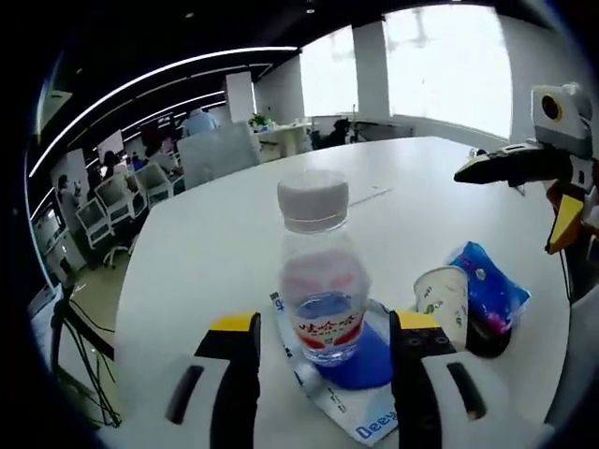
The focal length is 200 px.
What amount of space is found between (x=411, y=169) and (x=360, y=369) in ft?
2.256

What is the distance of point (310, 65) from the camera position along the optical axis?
309.2cm

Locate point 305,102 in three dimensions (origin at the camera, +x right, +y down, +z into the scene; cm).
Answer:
(-28.7, -284.9, 374.0)

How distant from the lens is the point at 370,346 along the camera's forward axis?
6.98 inches

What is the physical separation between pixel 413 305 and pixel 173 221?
640 mm

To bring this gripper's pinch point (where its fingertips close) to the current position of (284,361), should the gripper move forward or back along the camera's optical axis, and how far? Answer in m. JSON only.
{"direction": "forward", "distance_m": 0.055}

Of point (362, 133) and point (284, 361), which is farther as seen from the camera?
point (362, 133)

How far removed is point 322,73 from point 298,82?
91.1cm

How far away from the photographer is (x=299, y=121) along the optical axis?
322.1 centimetres

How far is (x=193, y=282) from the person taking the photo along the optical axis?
0.284 meters

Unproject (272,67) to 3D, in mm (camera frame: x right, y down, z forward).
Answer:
(-1291, -4598, 4083)

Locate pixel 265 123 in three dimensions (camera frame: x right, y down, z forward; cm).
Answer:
(-92.0, -184.7, 299.2)

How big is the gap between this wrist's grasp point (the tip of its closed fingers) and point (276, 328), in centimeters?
12.5

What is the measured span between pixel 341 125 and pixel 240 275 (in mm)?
2548

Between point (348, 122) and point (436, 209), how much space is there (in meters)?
2.360

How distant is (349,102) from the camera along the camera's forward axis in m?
2.869

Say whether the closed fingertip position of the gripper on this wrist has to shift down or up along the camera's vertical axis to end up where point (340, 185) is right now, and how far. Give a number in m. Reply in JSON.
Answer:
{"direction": "up", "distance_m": 0.069}

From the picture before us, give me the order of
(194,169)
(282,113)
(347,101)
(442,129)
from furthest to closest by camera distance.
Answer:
(282,113), (347,101), (442,129), (194,169)

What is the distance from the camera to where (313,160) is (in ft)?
2.712

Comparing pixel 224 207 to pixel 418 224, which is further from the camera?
pixel 224 207

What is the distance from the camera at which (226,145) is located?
3.162 feet

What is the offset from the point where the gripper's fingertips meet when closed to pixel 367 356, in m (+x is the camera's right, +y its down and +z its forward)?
(0.052, 0.078, 0.043)

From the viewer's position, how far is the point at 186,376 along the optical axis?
4.4 cm

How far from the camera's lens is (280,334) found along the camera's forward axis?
0.686 feet

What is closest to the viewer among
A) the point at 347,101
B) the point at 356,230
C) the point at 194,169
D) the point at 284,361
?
the point at 284,361

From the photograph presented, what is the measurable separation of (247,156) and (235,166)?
0.093 meters

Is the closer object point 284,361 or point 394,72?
point 284,361
